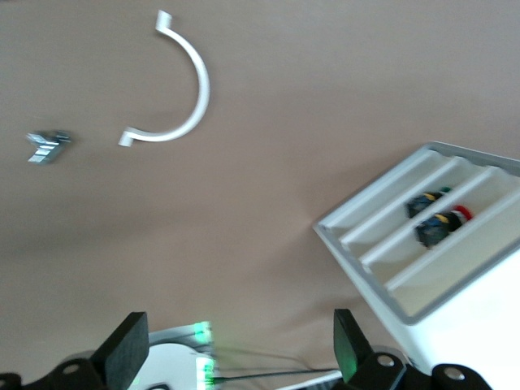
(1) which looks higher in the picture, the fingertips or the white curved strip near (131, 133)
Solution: the white curved strip near (131, 133)
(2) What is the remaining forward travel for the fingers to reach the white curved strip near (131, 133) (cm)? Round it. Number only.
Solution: 32
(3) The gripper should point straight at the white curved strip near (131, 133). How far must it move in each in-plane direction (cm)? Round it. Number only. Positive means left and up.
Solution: 19, 13
